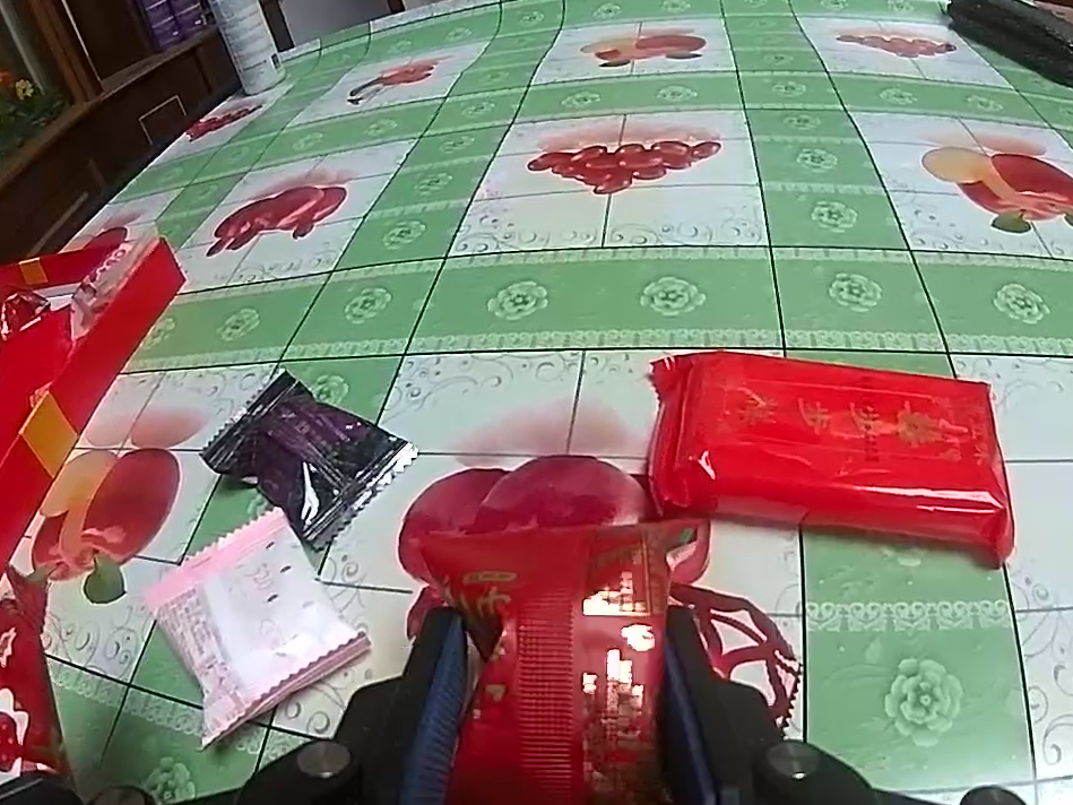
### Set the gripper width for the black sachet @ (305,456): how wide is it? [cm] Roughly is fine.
4 centimeters

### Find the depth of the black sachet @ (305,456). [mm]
210 millimeters

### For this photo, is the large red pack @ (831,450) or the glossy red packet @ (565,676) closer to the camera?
the glossy red packet

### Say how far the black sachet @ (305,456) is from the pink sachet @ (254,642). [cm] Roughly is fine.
6 centimeters

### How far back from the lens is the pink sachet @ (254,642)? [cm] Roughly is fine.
17 centimeters

